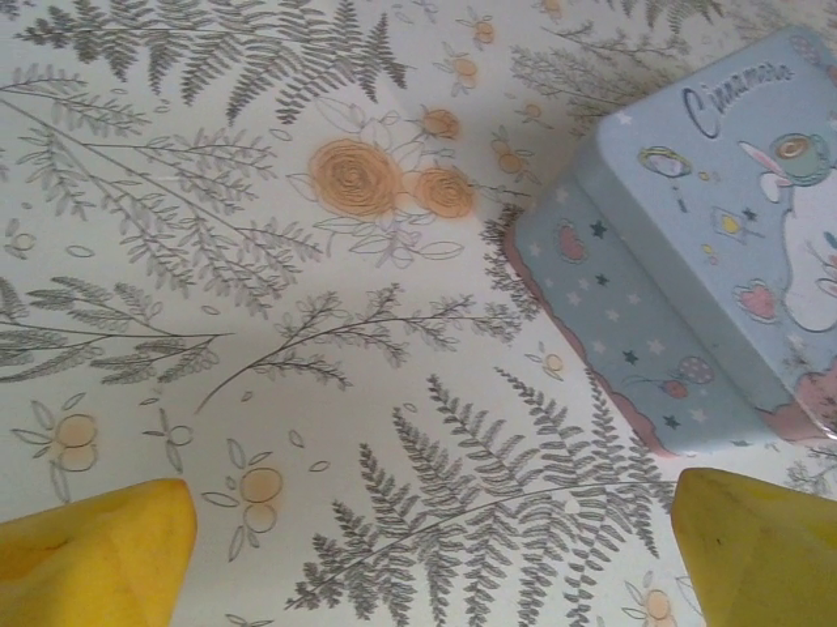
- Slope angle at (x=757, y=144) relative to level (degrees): 1
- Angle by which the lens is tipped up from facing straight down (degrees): 28
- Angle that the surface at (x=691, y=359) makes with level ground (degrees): 86
